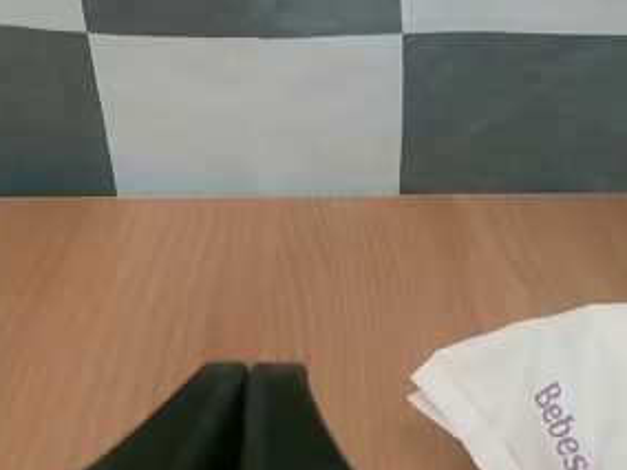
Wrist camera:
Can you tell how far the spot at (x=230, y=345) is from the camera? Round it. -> ~14 in
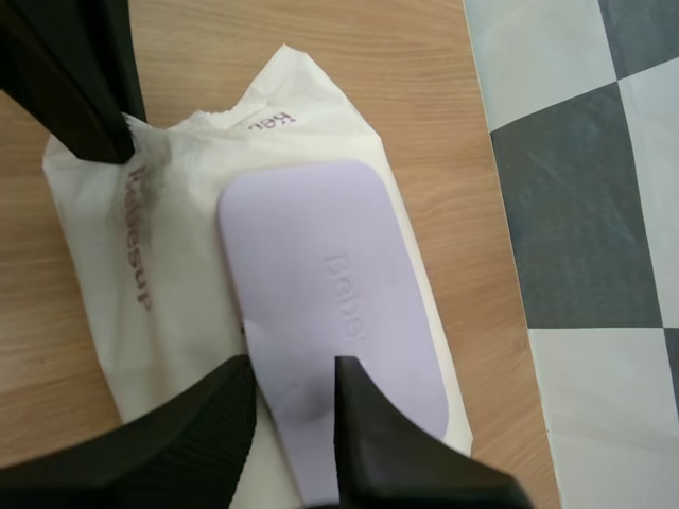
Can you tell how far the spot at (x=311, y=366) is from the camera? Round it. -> ~5 in
